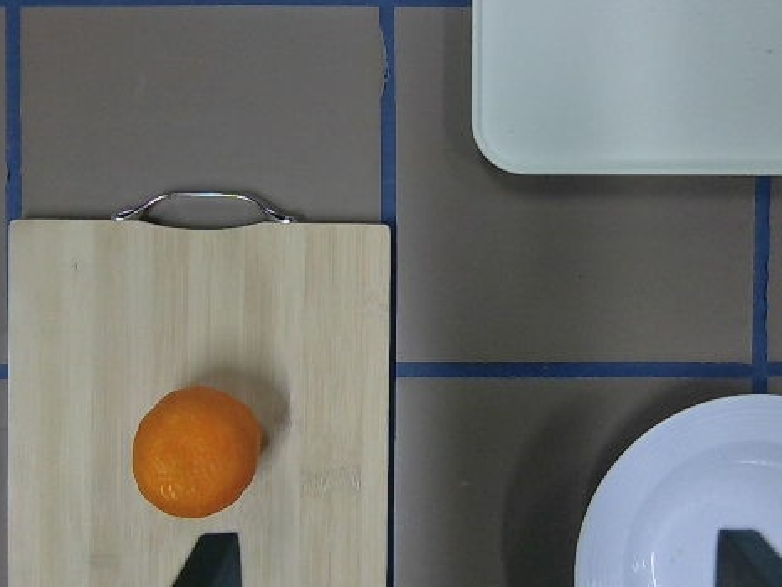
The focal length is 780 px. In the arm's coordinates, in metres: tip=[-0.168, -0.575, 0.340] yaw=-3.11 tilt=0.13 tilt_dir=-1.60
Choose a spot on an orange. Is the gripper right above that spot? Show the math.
Orange: at (195, 455)
Spot straight below the gripper: (431, 370)
Error right in the picture: about -0.131 m
Error up in the picture: about -0.034 m
Picture right, in the arm's axes = (cos(yaw), sin(yaw)) = (cos(-3.11), sin(-3.11)) = (-1.000, -0.032)
Picture up, in the arm's axes = (-sin(yaw), cos(yaw)) = (0.032, -1.000)
Move = error right * picture right + error up * picture up = -0.131 * (-1.000, -0.032) + (-0.034) * (0.032, -1.000) = (0.130, 0.038) m
Target = tip + move = (-0.168, -0.575) + (0.130, 0.038) = (-0.038, -0.537) m
Distance to move = sqrt(0.130^2 + 0.038^2) = 0.135 m
Lined up (within 0.02 m)? 0.135 >= 0.02, so no
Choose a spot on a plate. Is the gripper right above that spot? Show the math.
Plate: at (781, 467)
Spot straight below the gripper: (431, 370)
Error right in the picture: about 0.219 m
Error up in the picture: about -0.065 m
Picture right, in the arm's axes = (cos(yaw), sin(yaw)) = (cos(-3.11), sin(-3.11)) = (-1.000, -0.032)
Picture up, in the arm's axes = (-sin(yaw), cos(yaw)) = (0.032, -1.000)
Move = error right * picture right + error up * picture up = 0.219 * (-1.000, -0.032) + (-0.065) * (0.032, -1.000) = (-0.221, 0.058) m
Target = tip + move = (-0.168, -0.575) + (-0.221, 0.058) = (-0.389, -0.517) m
Distance to move = sqrt((-0.221)^2 + 0.058^2) = 0.228 m
Lined up (within 0.02 m)? 0.228 >= 0.02, so no
